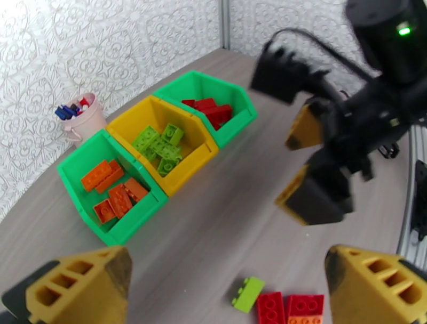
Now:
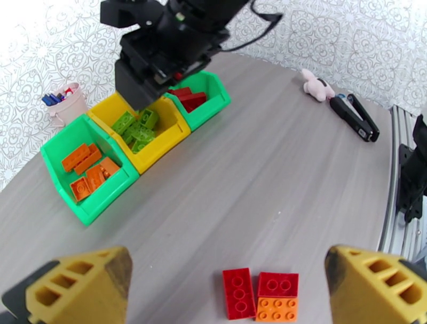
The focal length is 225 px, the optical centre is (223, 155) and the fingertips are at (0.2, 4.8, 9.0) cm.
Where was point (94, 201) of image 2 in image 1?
[123, 227]
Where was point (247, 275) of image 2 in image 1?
[279, 298]
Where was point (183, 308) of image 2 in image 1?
out of view
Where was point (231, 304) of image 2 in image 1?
[264, 323]
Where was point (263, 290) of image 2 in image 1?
[293, 310]
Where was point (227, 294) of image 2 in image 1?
[261, 315]
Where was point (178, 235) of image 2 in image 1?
[211, 259]
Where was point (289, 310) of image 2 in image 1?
out of view
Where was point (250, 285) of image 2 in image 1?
[281, 307]
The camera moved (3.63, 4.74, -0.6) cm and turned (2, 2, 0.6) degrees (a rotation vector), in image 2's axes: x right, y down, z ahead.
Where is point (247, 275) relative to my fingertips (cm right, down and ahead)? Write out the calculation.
Match in image 1: (279, 298)
Lens distortion: too large to triangulate
Depth: about 23.3 cm
Right of the camera: about 2.8 cm
Down from the camera: about 14.1 cm
Offset = (right, down, depth) - fingertips = (2.8, 14.1, 23.3) - (0.2, 4.8, 9.0) = (2.6, 9.3, 14.3) cm
Between the fingers? no
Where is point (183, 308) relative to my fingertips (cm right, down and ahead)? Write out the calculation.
Match in image 1: out of view, so can't triangulate
Depth: about 21.8 cm
Right of the camera: about -4.9 cm
Down from the camera: about 18.8 cm
Offset = (right, down, depth) - fingertips = (-4.9, 18.8, 21.8) - (0.2, 4.8, 9.0) = (-5.1, 14.0, 12.8) cm
Between the fingers? no
